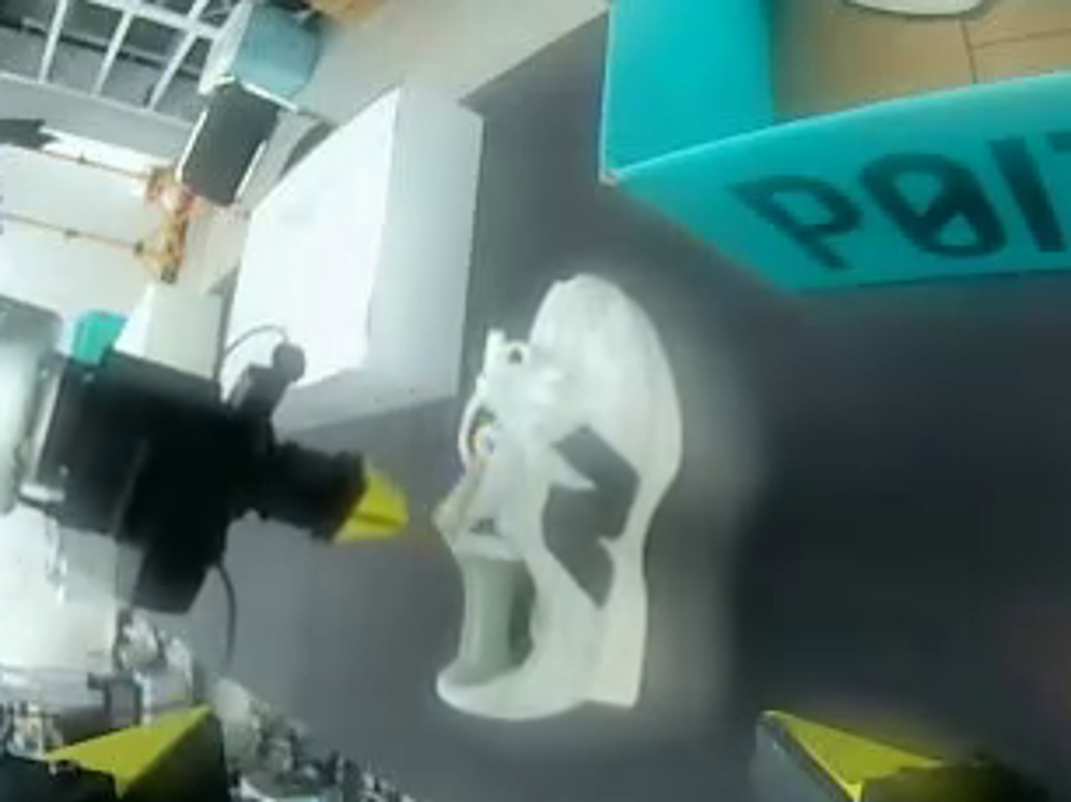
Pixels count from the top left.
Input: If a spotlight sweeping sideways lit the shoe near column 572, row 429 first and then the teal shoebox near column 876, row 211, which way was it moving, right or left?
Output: right
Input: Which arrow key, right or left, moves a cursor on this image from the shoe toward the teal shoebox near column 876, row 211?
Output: right
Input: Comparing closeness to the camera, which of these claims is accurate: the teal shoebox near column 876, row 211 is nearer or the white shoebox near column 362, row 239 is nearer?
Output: the teal shoebox is nearer
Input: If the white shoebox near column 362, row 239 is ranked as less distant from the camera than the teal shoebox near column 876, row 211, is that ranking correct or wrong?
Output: wrong
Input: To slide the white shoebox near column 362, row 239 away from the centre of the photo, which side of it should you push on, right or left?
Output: right
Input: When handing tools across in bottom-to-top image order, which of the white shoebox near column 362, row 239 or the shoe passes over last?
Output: the white shoebox
